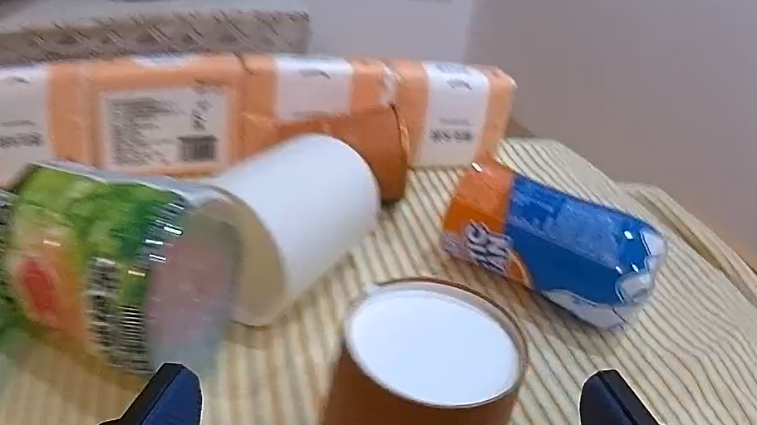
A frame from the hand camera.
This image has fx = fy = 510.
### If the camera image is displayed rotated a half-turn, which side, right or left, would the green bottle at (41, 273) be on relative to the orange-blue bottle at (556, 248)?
Right.

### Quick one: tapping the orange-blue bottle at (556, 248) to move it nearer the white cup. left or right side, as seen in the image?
Right.

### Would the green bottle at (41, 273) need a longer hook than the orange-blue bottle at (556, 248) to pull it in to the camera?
No.

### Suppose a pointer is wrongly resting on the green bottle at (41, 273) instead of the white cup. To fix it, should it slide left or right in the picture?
Right.

